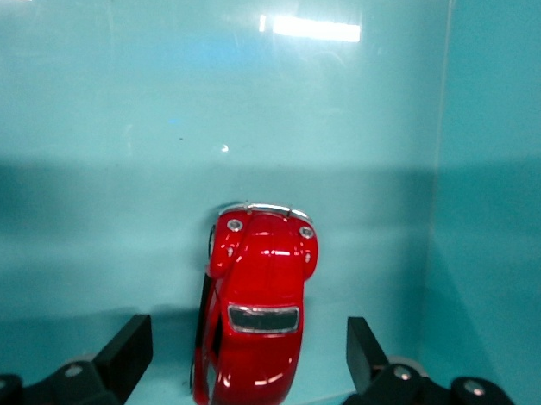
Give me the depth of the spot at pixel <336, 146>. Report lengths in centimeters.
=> Its depth is about 15.7 cm.
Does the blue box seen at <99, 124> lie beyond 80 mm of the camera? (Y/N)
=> Y
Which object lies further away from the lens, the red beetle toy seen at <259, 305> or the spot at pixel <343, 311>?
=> The spot at pixel <343, 311>, by depth.
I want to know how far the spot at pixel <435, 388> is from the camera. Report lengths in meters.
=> About 0.103 m from the camera.
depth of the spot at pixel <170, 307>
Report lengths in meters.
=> I'd say 0.160 m.
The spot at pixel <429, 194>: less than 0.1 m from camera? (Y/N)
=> N
